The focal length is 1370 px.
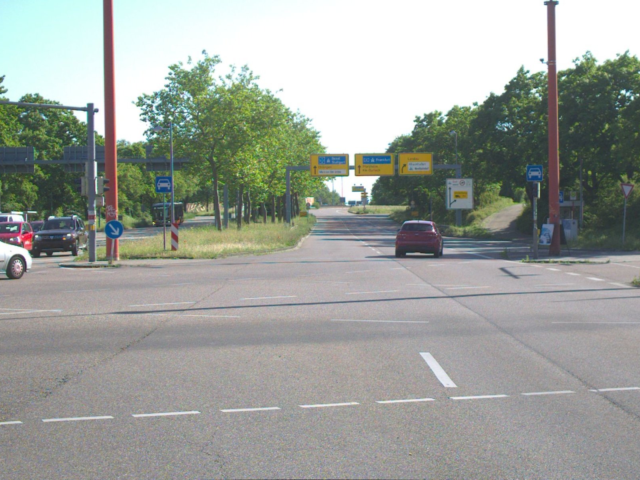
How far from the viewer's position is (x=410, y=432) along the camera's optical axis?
1005cm

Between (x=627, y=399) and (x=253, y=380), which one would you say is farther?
(x=253, y=380)

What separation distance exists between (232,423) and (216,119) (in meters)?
69.1

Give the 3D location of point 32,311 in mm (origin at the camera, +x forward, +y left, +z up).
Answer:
(21813, 4580, -1141)

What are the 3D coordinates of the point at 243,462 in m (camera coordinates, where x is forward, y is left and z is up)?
(8.83, 0.49, -1.42)

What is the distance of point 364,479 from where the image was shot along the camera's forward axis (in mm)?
8384

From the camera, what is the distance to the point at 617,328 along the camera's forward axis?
18.8m

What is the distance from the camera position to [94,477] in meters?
8.31

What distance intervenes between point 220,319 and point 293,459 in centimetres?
1145

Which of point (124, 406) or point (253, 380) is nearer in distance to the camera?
point (124, 406)

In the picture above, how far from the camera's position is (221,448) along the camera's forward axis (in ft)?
31.2

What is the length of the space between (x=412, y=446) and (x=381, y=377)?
3.72 m

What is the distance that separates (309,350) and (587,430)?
6126 millimetres

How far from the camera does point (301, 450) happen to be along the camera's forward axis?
936 centimetres

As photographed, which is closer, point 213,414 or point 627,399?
point 213,414

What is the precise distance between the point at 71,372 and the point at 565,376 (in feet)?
16.1

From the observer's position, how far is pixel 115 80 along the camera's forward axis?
4808 cm

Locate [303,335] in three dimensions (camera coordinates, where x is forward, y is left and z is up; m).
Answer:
(17.92, 0.22, -1.24)

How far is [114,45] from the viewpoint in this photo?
4781 centimetres

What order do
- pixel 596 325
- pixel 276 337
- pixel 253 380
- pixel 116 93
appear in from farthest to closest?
pixel 116 93 → pixel 596 325 → pixel 276 337 → pixel 253 380

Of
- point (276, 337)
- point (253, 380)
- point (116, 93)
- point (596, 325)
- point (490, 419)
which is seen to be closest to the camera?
point (490, 419)

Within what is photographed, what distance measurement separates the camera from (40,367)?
14169 mm

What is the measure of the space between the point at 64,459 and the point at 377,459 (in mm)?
2049
